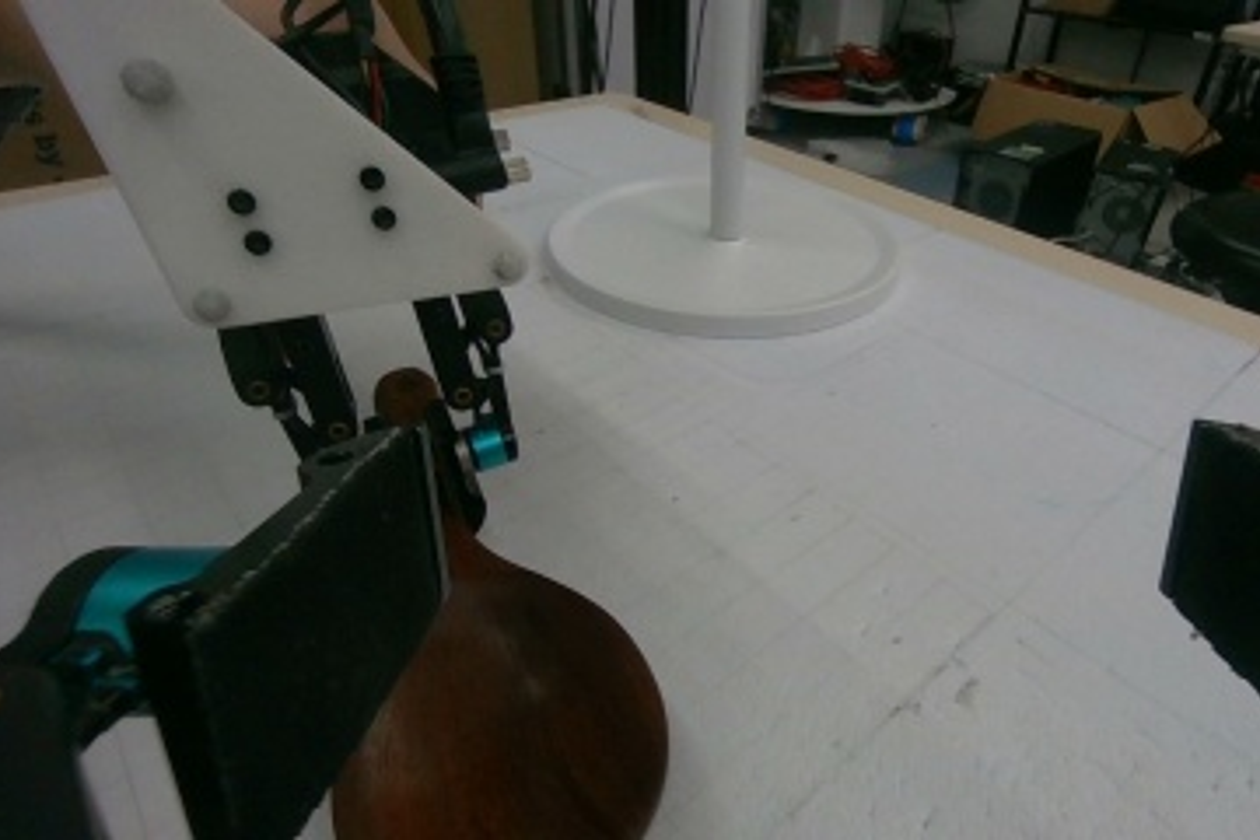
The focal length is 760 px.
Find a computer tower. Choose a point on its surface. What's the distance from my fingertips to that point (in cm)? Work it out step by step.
Where the fingertips would meet: at (781, 463), depth ≈ 11.2 cm
Computer tower: at (1135, 169), depth ≈ 161.7 cm
Forward = object depth − fingertip depth = 161.7 − 11.2 = 150.5 cm
Right of the fingertips ≈ 87.7 cm
Down from the fingertips ≈ -54.0 cm
Distance = √(forward² + right² + down²) = √(150.5² + 87.7² + (-54.0)²) = 182.4 cm
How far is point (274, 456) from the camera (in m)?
0.293
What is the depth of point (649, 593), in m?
0.245
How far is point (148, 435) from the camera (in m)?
0.301
